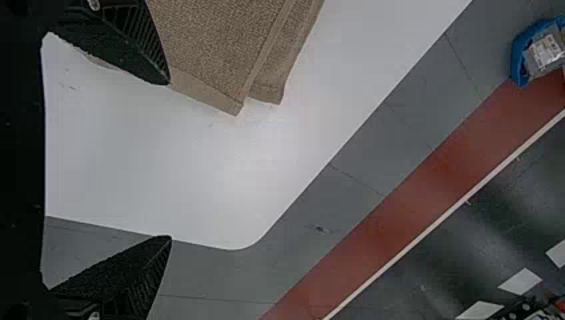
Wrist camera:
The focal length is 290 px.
how far away is pixel (x=208, y=15) from the camera in this shot
Approximately 8.5 in

Of pixel (x=249, y=300) and pixel (x=357, y=91), which one is farther from the camera?
Pixel (x=249, y=300)

Do you think pixel (x=303, y=214) or pixel (x=284, y=31) is closer to the camera?
Pixel (x=284, y=31)

